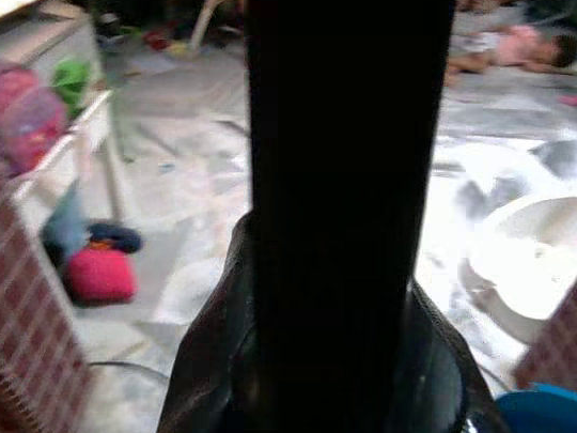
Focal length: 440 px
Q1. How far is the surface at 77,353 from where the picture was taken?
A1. ~31 inches

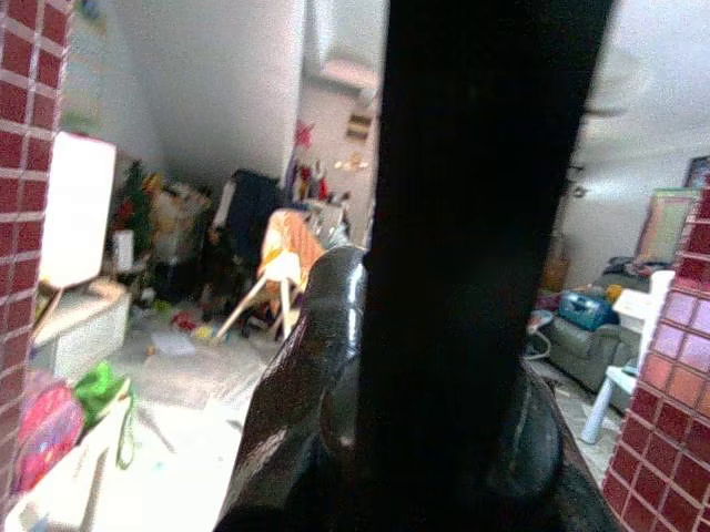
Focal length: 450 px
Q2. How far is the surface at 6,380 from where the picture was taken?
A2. ~23 inches

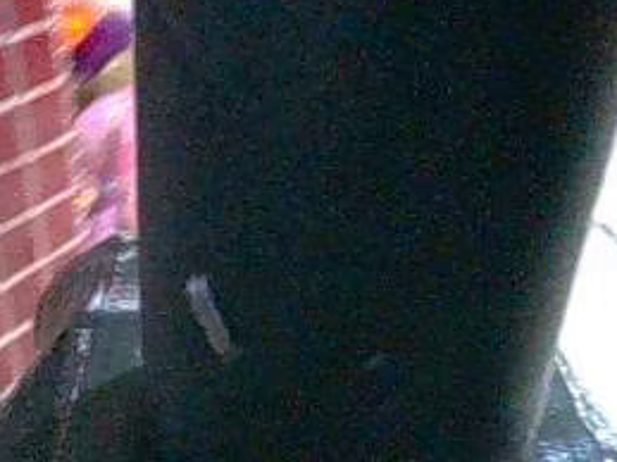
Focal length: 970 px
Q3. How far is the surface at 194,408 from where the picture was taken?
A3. ~2 inches

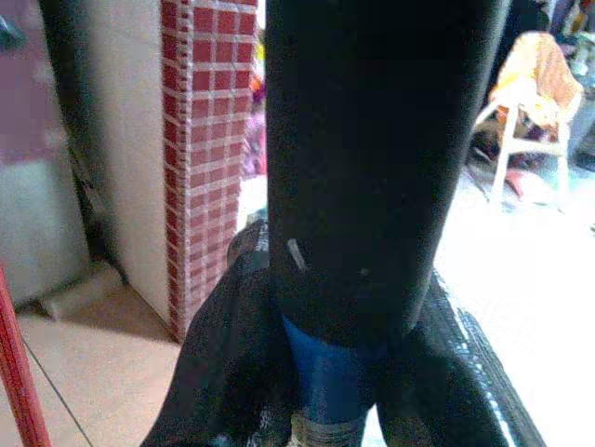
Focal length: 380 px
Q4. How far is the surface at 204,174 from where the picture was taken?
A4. ~31 inches

